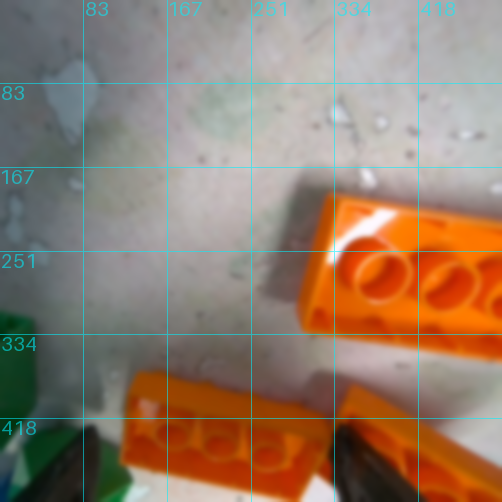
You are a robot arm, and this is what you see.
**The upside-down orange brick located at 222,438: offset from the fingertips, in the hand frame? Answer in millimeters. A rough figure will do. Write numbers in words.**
Right by four millimetres, down by two millimetres and back by zero millimetres.

